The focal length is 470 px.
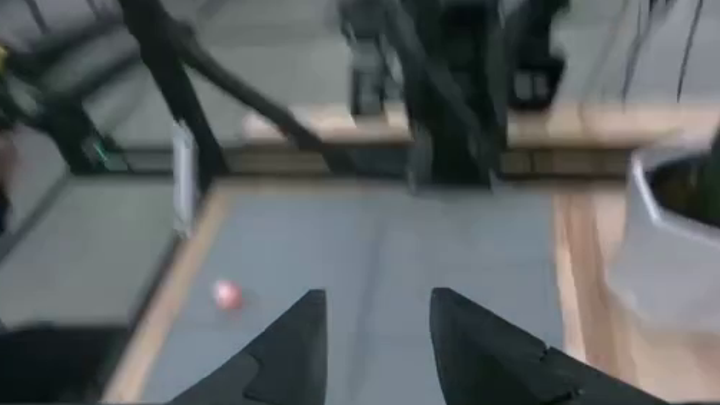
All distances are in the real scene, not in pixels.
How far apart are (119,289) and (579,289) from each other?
0.56m

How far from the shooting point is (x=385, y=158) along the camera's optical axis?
2.189 feet

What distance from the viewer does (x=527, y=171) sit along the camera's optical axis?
2.040 feet

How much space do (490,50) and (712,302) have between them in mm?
292

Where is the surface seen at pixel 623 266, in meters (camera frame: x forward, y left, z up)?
(0.477, -0.265, -0.066)

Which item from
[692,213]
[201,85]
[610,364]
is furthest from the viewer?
[201,85]

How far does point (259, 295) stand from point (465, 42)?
1.159 feet

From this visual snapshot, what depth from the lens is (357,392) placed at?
1.477ft

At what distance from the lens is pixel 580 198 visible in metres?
0.59

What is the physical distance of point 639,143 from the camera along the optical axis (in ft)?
2.05

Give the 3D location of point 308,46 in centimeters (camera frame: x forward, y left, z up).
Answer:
(239.0, 26.6, 79.1)

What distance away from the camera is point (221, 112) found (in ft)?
2.26

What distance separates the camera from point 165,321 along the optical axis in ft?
1.75

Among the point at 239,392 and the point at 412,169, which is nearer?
the point at 239,392

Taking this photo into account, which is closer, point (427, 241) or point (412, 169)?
point (427, 241)

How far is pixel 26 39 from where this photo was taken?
0.61 metres

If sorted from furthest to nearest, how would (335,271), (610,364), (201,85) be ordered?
(201,85) > (335,271) > (610,364)

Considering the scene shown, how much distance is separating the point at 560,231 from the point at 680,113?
26.9 centimetres

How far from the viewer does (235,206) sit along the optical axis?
0.66 meters

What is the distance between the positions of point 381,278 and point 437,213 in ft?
0.39

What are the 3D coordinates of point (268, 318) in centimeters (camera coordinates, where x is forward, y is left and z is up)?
(52.1, 10.5, -13.3)

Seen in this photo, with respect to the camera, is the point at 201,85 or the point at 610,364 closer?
the point at 610,364

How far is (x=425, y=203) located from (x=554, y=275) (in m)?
0.18
